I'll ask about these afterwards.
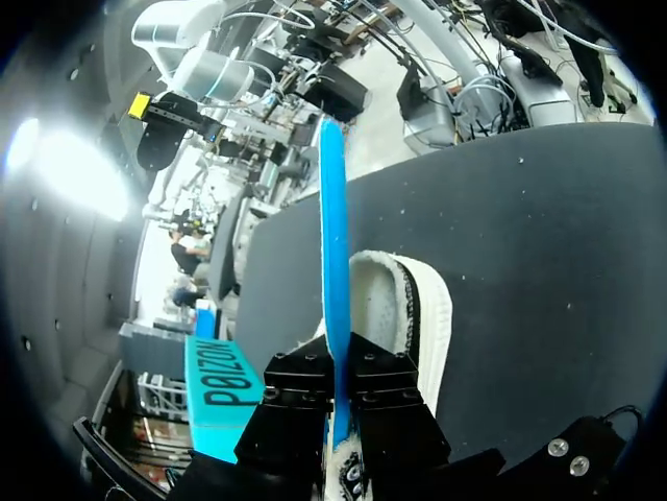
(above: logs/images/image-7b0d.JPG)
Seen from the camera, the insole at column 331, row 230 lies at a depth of 9.3 cm.
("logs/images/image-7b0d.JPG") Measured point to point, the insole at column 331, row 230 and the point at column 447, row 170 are 15.0 cm apart.
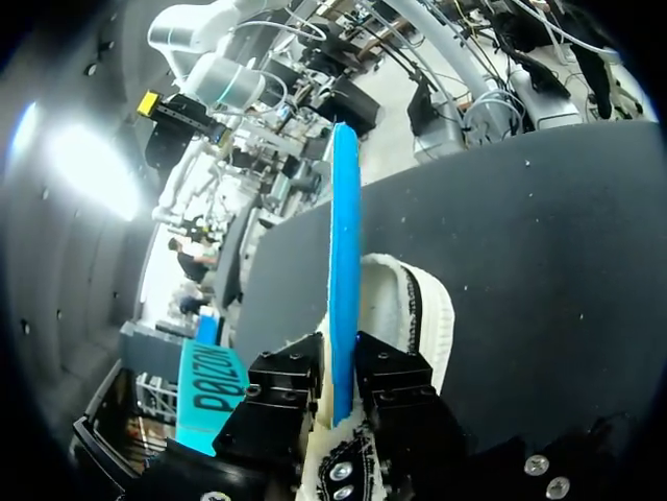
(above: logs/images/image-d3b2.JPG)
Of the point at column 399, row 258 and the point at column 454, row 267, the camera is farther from the point at column 399, row 258.
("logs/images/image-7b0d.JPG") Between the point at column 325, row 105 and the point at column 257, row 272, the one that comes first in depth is the point at column 257, row 272.
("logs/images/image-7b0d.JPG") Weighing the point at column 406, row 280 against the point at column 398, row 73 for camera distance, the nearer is the point at column 406, row 280.
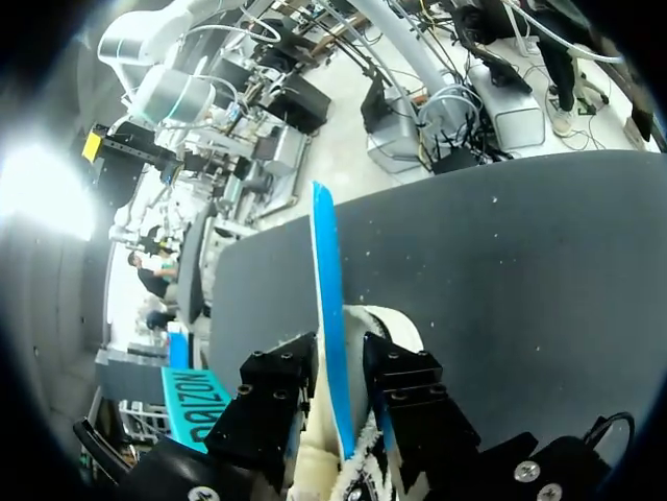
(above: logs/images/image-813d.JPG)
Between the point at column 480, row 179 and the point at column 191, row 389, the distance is 62.2 cm.
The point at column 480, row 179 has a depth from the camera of 14.7 cm.
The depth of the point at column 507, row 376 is 10.2 cm.
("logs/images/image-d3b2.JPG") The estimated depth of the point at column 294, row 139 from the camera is 189.7 cm.
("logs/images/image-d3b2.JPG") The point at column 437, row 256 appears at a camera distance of 16.1 cm.
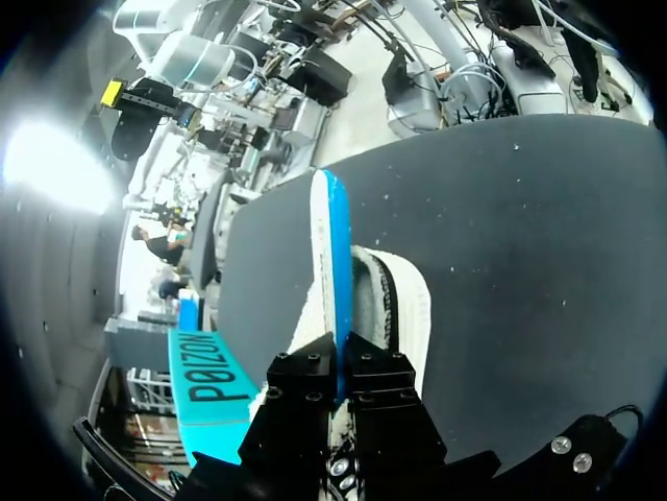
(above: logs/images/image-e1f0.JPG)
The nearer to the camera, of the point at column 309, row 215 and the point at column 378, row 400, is the point at column 378, row 400.
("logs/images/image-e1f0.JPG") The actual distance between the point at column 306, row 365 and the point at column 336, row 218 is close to 7.0 cm.
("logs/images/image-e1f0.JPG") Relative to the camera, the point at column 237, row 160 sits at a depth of 288.1 cm.
